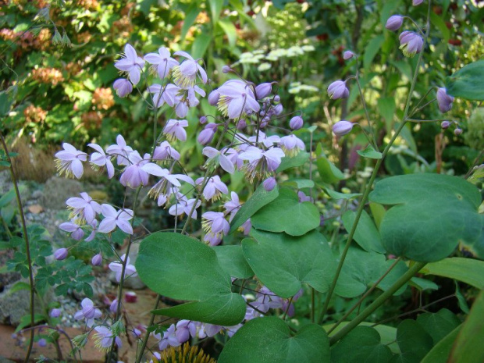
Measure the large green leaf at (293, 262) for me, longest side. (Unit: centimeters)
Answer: Approx. 8.5 cm
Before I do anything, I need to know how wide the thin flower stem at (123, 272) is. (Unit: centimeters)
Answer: Approx. 0.2 cm
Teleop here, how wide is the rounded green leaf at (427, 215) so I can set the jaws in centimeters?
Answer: Approx. 6.7 cm
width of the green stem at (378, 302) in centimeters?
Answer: Approx. 0.4 cm
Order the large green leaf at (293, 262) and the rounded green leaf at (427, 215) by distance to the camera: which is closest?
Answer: The rounded green leaf
